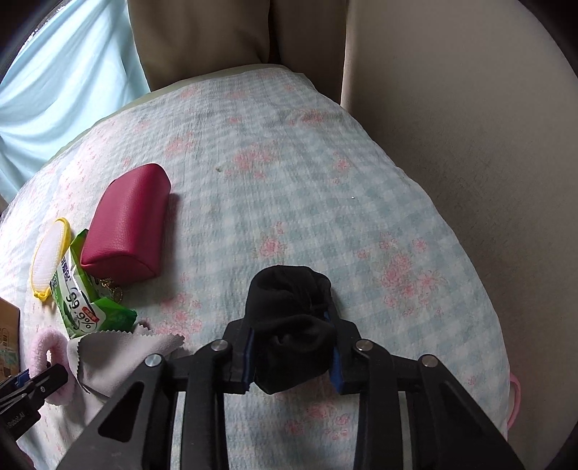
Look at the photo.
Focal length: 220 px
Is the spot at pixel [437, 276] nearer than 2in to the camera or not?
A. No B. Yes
A
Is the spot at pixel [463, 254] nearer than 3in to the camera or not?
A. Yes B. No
B
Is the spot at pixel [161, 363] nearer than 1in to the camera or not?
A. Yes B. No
B
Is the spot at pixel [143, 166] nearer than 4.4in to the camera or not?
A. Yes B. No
B
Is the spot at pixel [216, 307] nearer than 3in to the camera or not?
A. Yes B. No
B
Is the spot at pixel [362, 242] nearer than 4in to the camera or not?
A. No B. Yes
A
